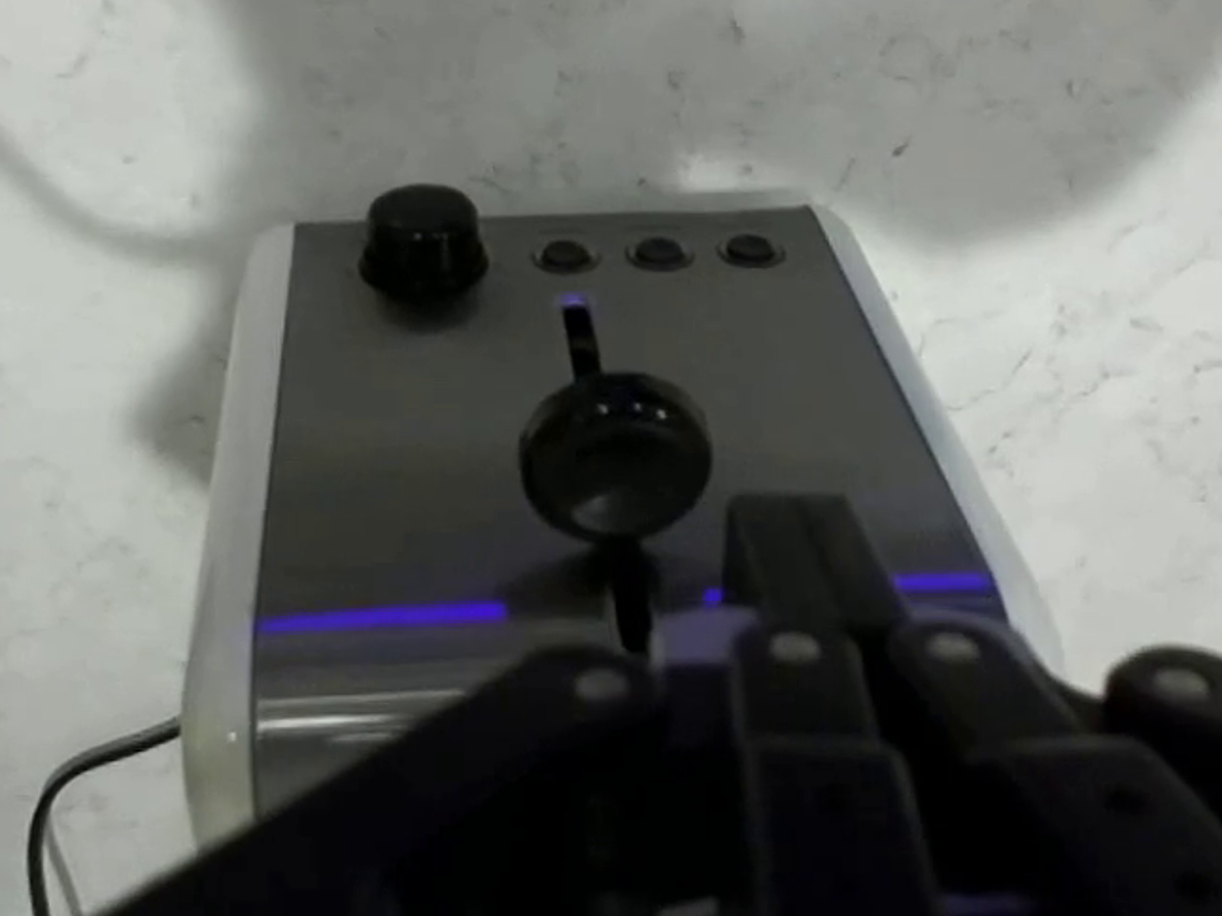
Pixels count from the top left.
In the picture, would the dial be moved right or left to get to the buttons?
=> right
From this view, does the dial appear narrower than 1 centimetre? (yes/no)
=> no
